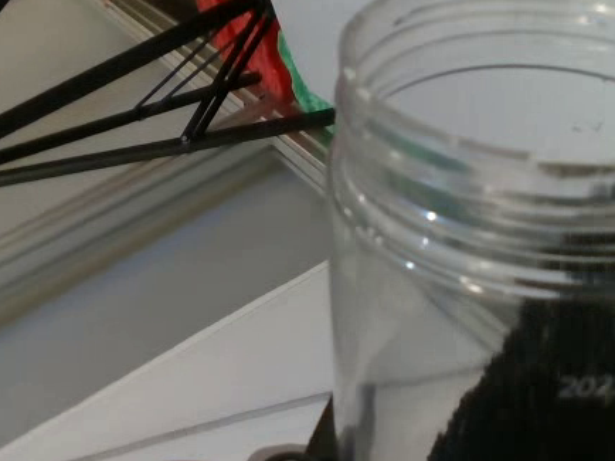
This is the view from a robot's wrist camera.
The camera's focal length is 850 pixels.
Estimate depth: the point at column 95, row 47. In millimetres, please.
approximately 1923 millimetres

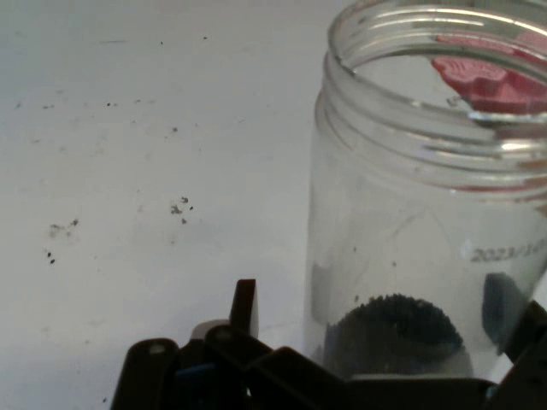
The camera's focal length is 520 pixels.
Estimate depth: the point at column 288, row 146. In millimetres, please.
approximately 385 millimetres

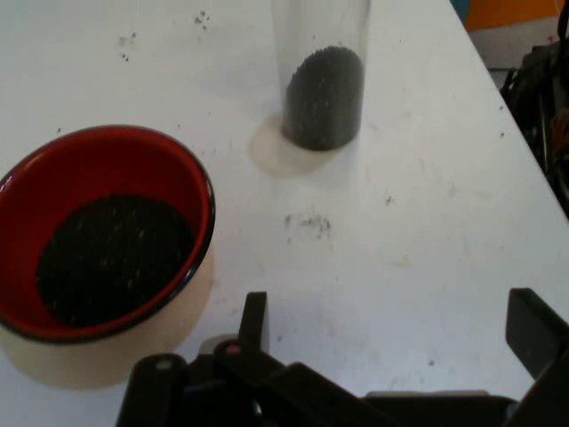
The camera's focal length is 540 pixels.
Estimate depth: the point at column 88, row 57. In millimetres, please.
approximately 509 millimetres

